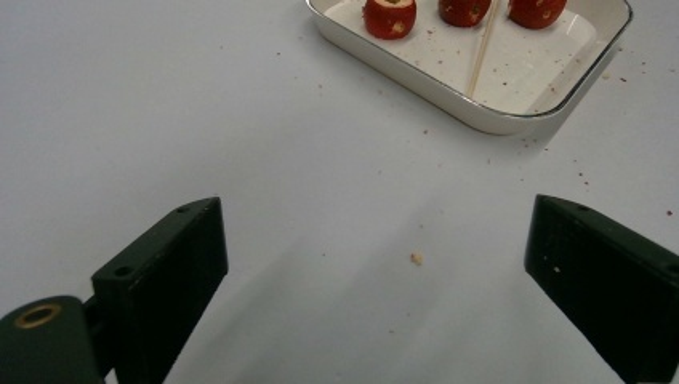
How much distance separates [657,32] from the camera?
0.723ft

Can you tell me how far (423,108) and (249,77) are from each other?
0.091 m

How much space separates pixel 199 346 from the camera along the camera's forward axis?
0.111 metres

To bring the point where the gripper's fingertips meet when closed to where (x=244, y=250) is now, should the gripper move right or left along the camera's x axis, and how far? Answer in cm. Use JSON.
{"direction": "left", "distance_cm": 4.5}

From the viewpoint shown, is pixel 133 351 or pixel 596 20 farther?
pixel 596 20

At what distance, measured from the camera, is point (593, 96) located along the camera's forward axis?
18.5 cm

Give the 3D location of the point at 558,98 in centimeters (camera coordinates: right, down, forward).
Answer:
(11.3, -4.8, 17.8)

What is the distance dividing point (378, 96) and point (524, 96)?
0.075m

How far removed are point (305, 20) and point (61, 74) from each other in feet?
0.436

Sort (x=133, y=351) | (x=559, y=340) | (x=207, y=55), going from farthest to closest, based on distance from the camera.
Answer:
(x=207, y=55) → (x=559, y=340) → (x=133, y=351)

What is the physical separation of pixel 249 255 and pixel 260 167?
4.0 cm

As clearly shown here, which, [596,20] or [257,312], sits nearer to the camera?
[257,312]

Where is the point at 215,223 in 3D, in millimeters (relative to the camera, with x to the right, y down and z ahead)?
(-32, 8, 88)

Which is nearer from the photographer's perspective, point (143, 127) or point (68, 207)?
point (68, 207)

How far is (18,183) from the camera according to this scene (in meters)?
0.141

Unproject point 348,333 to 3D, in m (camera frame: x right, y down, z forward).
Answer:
(0.003, 0.047, 0.115)

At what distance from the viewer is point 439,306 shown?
12.1cm

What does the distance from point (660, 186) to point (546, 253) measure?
4.57 inches

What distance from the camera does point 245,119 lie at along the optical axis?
164mm

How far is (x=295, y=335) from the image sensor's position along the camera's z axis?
0.375 ft

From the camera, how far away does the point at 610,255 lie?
67 millimetres

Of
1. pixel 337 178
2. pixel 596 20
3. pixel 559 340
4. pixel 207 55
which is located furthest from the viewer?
pixel 596 20

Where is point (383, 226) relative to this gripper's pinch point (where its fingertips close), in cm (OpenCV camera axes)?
(0.8, 0.6, 2.3)

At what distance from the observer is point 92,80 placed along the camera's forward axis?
0.571 ft

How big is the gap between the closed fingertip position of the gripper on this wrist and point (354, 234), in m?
0.023

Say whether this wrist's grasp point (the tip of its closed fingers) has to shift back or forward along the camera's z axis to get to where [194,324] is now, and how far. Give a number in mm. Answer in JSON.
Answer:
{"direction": "back", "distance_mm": 35}
